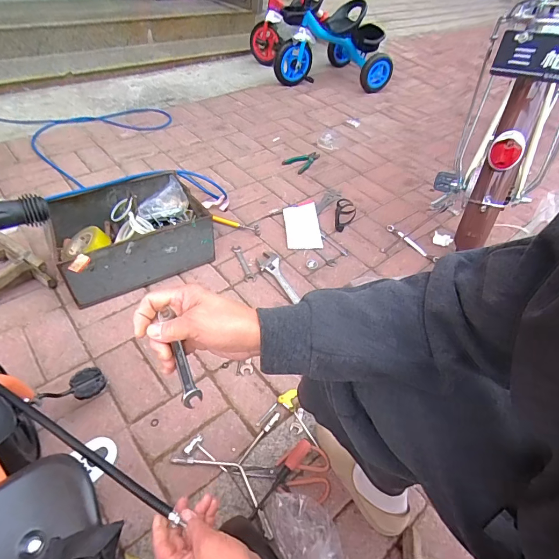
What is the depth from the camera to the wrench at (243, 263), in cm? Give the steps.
Opposite edges: (236, 246), (250, 280)
Physical size across the view ≈ 11.4 cm
Apparent size = √((250 - 236)² + (280 - 246)²) = 37 px
Focal length ≈ 360 px
Depth = focal length × physical size / apparent size = 360 × 11.4 / 37 = 110.9 cm
